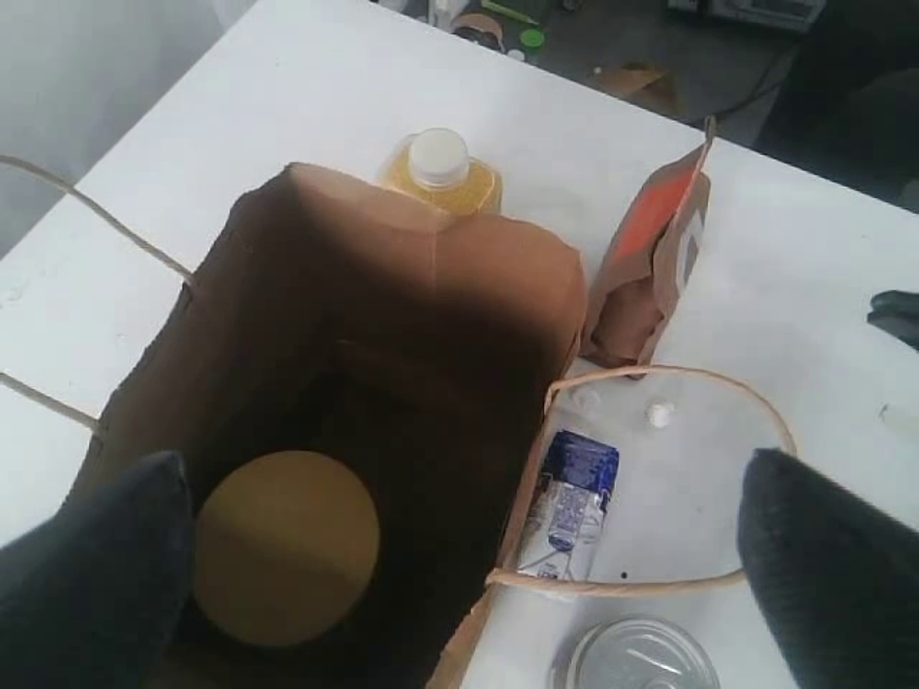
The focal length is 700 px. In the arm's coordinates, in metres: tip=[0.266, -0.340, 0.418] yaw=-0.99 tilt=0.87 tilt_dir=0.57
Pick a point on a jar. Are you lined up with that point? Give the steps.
Jar: at (285, 546)
Going straight down, the gripper lands at: (457, 609)
Offset right in the image ≈ -0.083 m
Offset up in the image ≈ 0.039 m
Image right, in the arm's axes = (cos(yaw), sin(yaw)) = (cos(-0.99), sin(-0.99)) = (0.549, -0.836)
Image up, in the arm's axes = (-sin(yaw), cos(yaw)) = (0.836, 0.549)
Move = offset right * image right + offset up * image up = -0.083 * (0.549, -0.836) + 0.039 * (0.836, 0.549) = (-0.013, 0.091) m
Goal = tip + move = (0.266, -0.340) + (-0.013, 0.091) = (0.253, -0.249) m
Distance to move = sqrt((-0.013)^2 + 0.091^2) = 0.092 m
Lined up (within 0.02 m)? 0.092 >= 0.02, so no
